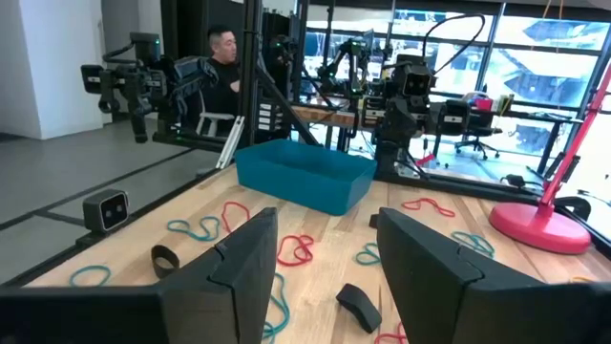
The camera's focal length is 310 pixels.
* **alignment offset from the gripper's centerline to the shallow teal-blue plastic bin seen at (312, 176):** right by 4 millimetres; down by 143 millimetres
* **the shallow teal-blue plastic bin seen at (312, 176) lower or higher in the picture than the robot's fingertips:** higher
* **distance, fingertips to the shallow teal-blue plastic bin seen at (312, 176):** 432 millimetres
